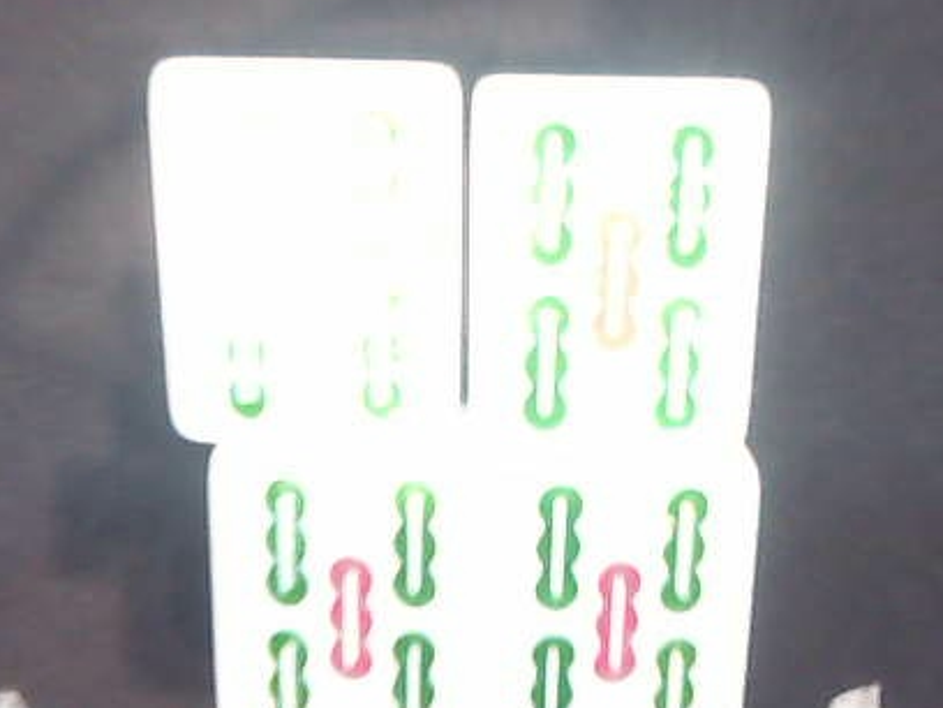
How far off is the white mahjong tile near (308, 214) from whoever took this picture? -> Its depth is about 0.118 m.
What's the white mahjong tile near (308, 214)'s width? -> About 0.034 m.
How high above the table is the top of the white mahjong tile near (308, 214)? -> Its top is 0.022 m up.
